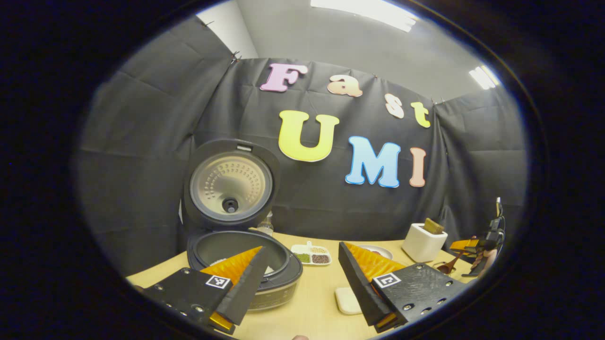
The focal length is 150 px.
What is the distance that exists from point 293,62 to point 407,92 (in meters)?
1.021

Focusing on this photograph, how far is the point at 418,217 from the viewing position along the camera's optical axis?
34.63 inches

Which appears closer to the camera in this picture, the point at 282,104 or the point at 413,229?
the point at 413,229

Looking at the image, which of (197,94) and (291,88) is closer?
(197,94)

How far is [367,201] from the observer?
2.858 ft

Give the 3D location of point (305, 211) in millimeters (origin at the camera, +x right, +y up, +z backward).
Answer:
(21, -255, -857)

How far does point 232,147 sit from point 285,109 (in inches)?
27.83

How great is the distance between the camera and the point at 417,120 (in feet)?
2.933

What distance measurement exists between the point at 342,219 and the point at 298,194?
1.088ft

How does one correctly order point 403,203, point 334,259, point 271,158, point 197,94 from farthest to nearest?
point 403,203
point 197,94
point 334,259
point 271,158

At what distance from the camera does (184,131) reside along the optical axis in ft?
2.115

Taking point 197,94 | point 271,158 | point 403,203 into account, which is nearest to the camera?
point 271,158

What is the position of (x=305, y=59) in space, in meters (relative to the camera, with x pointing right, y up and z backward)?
(0.027, 1.123, -0.961)

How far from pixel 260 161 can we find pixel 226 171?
8.9 centimetres

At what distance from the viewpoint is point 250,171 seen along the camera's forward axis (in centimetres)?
36.8

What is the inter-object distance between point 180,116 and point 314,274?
1.087 m

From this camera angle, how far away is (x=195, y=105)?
68.5cm

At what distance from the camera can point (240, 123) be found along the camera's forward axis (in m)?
0.843

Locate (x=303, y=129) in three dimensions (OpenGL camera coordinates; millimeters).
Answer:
(10, 302, -882)

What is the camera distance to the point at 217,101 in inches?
31.58

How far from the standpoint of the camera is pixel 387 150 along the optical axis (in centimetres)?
88.5

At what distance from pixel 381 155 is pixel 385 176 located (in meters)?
0.160

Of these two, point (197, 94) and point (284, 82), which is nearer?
point (197, 94)
